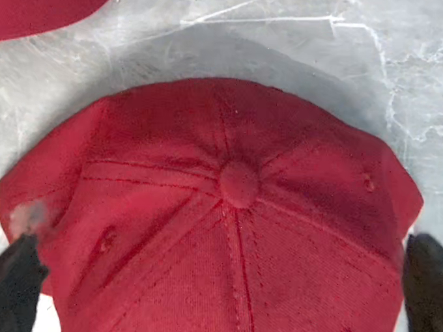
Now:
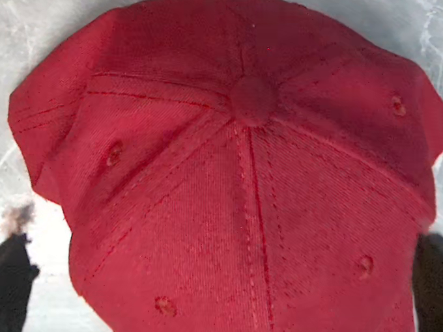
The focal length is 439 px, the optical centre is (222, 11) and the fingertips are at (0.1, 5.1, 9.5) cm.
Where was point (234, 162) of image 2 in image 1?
[222, 243]
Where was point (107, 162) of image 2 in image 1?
[101, 247]
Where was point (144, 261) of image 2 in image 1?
out of view
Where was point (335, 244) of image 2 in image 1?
[317, 319]
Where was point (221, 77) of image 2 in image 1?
[209, 161]
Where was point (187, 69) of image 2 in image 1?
[177, 155]
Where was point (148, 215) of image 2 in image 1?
[142, 299]
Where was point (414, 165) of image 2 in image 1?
[385, 238]
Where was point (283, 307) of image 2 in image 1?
out of view
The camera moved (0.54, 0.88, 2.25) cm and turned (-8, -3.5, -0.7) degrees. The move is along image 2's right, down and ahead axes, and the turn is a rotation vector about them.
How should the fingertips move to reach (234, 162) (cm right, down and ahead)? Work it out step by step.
Same point in image 1: (222, 243)
Lens distortion: small
Corrected for the turn = (222, 243) rotated by (8, 3.5, 0.7) degrees = (246, 170)
Disparity in x = 246 - 234 = 12 px
Pixels from centre = 246 - 222 = 24 px
Depth = (focal length * move right - pixels from centre * move ahead) / disparity = (439 * 0.54 - 24 * 2.25) / 12 = (237.06 - 54) / 12 = 183.06 / 12 = 15.3 cm
Right of the camera: about 0.4 cm
Down from the camera: about 4.9 cm
From the fingertips = (right, down, depth) - fingertips = (0.4, 4.9, 15.3) - (0.1, 5.1, 9.5) = (0.3, -0.2, 5.8) cm
Between the fingers? no
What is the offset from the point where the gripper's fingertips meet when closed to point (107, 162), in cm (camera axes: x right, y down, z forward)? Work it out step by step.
Same point in image 1: (101, 247)
Lens distortion: small
Corrected for the turn = (101, 247) rotated by (8, 3.5, 0.7) degrees = (134, 169)
Disparity in x = 134 - 107 = 27 px
Pixels from centre = 134 - 222 = -88 px
Depth = (focal length * move right - pixels from centre * move ahead) / disparity = (439 * 0.54 - (-88) * 2.25) / 27 = (237.06 - (-198)) / 27 = 435.06 / 27 = 16.1 cm
Right of the camera: about -4.2 cm
Down from the camera: about 5.2 cm
From the fingertips = (right, down, depth) - fingertips = (-4.2, 5.2, 16.1) - (0.1, 5.1, 9.5) = (-4.3, 0.1, 6.6) cm
Between the fingers? no
